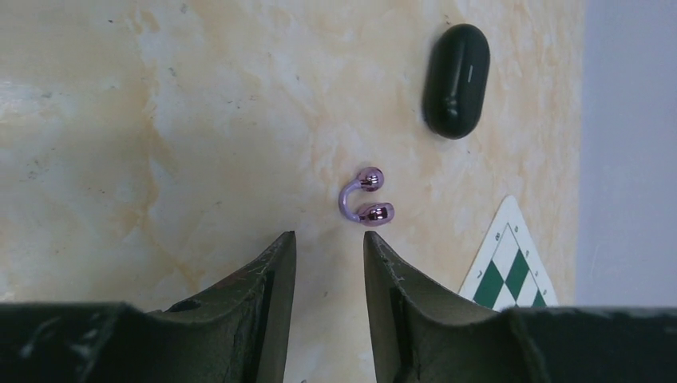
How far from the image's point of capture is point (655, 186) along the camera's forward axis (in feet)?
1.236

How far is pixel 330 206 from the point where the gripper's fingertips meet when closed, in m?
0.023

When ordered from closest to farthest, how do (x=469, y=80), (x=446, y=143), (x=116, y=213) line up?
1. (x=116, y=213)
2. (x=469, y=80)
3. (x=446, y=143)

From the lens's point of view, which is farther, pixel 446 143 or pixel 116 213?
pixel 446 143

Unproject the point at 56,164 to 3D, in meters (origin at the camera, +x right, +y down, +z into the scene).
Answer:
(-0.082, -0.008, 0.099)

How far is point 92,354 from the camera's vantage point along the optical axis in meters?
0.030

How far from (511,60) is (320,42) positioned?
0.627ft

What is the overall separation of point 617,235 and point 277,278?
0.472 metres

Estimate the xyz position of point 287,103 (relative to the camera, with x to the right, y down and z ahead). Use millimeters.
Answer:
(-22, -38, 146)

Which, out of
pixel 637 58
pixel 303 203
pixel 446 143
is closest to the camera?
pixel 303 203

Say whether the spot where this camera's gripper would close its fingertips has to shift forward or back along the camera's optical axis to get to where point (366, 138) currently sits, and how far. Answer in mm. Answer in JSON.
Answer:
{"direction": "forward", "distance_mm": 29}

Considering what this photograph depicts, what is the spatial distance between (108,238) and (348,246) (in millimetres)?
104

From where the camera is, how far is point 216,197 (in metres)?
0.131

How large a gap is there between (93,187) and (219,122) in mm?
46

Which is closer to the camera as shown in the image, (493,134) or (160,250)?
(160,250)

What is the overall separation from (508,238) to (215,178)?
255 millimetres

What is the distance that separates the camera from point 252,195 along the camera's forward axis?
5.51 inches

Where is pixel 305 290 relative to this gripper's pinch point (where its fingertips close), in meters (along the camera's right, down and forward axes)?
(-0.012, 0.024, 0.012)

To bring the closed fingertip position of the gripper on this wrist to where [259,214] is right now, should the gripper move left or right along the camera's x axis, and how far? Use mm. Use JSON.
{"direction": "left", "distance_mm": 29}

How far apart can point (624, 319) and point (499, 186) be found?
26.4 cm

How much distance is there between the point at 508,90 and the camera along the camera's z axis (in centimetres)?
27.3

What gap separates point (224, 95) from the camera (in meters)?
0.129

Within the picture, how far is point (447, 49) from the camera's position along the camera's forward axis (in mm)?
195

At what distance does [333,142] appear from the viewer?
0.539ft

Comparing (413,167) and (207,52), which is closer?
(207,52)

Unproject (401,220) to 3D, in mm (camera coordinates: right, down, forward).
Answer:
(36, 16, 201)

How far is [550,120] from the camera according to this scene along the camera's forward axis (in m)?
0.335
